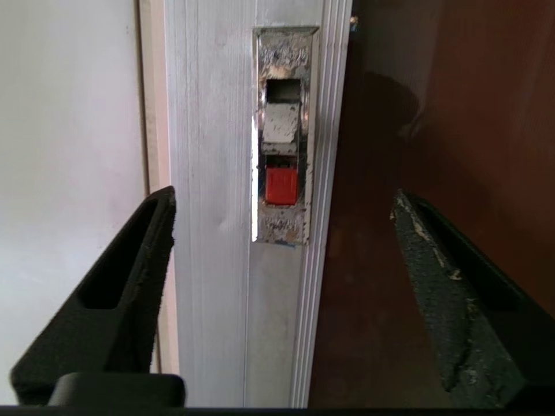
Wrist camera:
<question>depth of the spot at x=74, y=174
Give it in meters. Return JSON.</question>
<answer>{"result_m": 0.425}</answer>
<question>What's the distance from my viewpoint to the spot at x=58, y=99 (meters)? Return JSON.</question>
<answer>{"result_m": 0.400}</answer>
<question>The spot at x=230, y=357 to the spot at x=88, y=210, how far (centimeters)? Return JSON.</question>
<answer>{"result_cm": 32.4}</answer>
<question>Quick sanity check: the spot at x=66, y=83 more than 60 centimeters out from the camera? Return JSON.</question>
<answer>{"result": false}</answer>
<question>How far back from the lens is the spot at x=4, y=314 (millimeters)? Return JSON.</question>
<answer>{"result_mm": 504}</answer>
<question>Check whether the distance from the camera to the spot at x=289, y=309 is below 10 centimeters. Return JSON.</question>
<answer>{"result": false}</answer>
